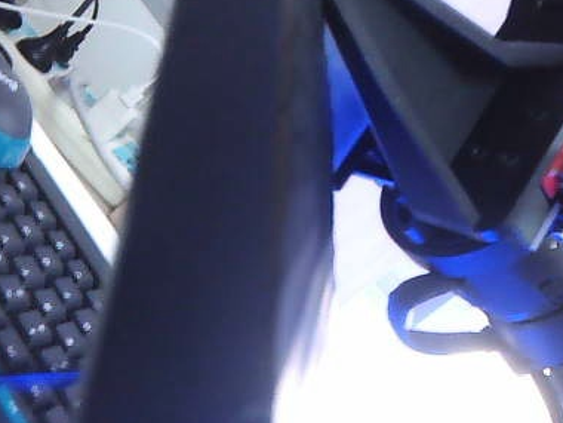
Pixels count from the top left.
Input: please estimate depth for the surface at <3, 126>
In cm, please.
Output: 33.6
Input: Taking depth into account, what's the distance between the surface at <3, 126> and the surface at <473, 46> (cm)?
Output: 24.7
Input: what depth is the surface at <82, 336> at
In cm, please.
Output: 32.8
Input: Depth order question: does the surface at <545, 158> come after the surface at <9, 112> going away from the camera? Yes or no?
Output: no
Input: Please report the distance between the lens and the surface at <486, 17>. In cm, please.
Output: 55.3
Input: am i right that the surface at <473, 46> is further from camera than the surface at <65, 247>
Yes or no?
Output: no
